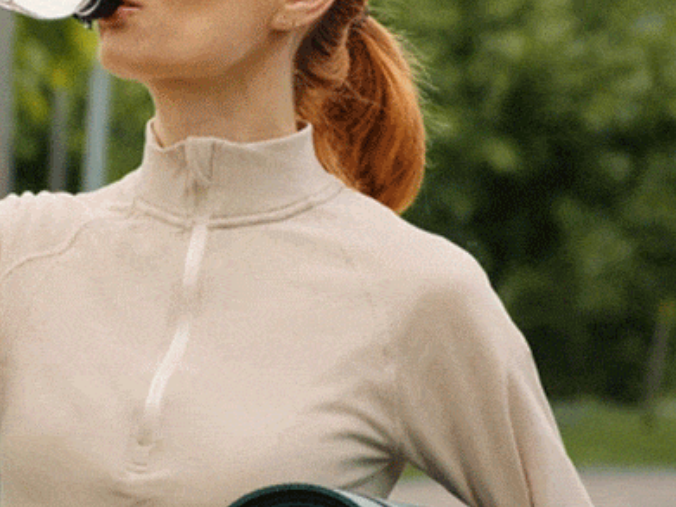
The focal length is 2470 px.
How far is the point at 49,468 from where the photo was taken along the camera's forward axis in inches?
92.9

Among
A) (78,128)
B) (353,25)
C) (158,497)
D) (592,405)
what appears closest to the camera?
(158,497)

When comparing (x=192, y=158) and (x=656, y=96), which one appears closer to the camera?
(x=192, y=158)

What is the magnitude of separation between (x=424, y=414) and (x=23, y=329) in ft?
1.34

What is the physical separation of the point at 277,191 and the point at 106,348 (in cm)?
25

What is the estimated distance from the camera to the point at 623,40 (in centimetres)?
3807

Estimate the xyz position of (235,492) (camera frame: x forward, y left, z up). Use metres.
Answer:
(2.31, 0.10, -0.22)

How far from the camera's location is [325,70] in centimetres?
277

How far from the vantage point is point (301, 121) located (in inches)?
109

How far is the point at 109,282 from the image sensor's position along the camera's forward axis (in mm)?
2455

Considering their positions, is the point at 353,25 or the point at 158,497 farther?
the point at 353,25

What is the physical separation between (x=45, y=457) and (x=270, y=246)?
1.03ft

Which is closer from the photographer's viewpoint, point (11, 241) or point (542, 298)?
point (11, 241)

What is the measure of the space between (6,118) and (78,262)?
981cm

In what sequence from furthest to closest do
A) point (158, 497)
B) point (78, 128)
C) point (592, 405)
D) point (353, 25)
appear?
point (592, 405) > point (78, 128) > point (353, 25) > point (158, 497)

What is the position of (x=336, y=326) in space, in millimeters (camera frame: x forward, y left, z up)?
(2410, 2, -71)

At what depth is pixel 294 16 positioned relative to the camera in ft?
8.51

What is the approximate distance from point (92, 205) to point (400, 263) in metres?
0.34

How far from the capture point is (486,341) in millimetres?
2428

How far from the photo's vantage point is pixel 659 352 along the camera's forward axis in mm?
43934

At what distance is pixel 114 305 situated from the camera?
2.44 metres

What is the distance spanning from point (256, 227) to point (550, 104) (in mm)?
34687

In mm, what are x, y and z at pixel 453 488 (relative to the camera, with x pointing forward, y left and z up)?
(2460, -115, -234)
